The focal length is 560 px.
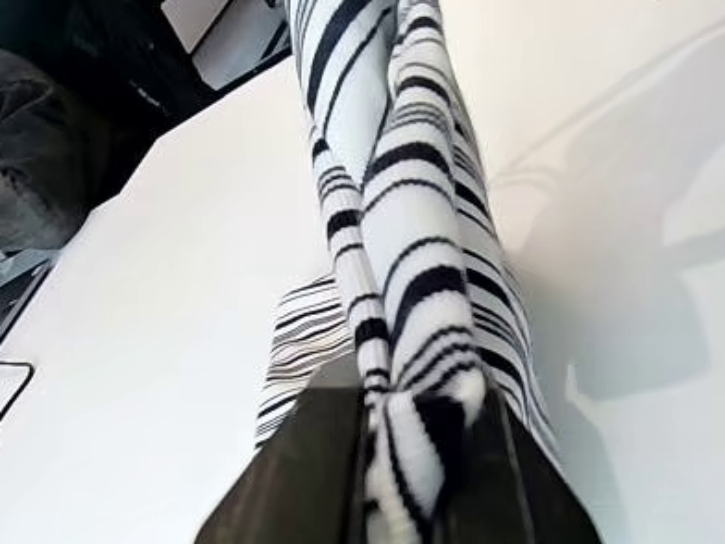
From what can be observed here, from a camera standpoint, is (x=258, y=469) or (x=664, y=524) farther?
(x=664, y=524)

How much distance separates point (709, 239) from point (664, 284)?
0.027 m

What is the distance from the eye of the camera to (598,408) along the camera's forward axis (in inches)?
8.10

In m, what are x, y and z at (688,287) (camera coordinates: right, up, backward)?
(0.134, -0.006, -0.219)

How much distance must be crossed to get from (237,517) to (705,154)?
0.287 meters

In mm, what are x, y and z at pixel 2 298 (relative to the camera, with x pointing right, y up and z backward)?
(-502, -42, -848)

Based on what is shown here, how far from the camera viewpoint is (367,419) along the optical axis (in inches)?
2.64

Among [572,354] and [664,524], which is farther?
[572,354]

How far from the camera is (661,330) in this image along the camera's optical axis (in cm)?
21.3

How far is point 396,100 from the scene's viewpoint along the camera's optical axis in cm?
9.2

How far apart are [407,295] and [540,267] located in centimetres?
22.3

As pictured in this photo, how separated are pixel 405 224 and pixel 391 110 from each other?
27 millimetres

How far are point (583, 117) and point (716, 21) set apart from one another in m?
0.096

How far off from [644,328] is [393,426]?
0.191m

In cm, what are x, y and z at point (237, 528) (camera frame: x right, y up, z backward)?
(-1.3, -2.7, -5.8)

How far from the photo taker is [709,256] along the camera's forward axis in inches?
8.81

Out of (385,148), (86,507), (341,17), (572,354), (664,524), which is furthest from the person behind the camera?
(86,507)

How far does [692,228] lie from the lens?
0.783 feet

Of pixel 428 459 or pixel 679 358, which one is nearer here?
pixel 428 459

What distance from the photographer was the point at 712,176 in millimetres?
254

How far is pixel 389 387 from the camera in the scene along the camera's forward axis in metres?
0.069

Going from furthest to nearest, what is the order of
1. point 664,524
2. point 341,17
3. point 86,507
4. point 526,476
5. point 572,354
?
point 86,507, point 572,354, point 664,524, point 341,17, point 526,476

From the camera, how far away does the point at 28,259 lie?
3.041 ft
